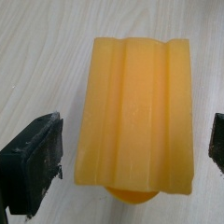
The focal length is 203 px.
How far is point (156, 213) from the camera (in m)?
0.188
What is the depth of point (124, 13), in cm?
27.2
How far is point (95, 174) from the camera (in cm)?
12.0
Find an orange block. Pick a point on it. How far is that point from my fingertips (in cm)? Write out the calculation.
Where the fingertips would meet: pixel (135, 125), depth ≈ 11.4 cm
Orange block: pixel (135, 114), depth ≈ 12.9 cm
Forward = object depth - fingertip depth = 12.9 - 11.4 = 1.5 cm
Right of the fingertips ≈ 0.1 cm
Down from the fingertips ≈ -0.6 cm
Distance = √(forward² + right² + down²) = √(1.5² + 0.1² + (-0.6)²) = 1.6 cm
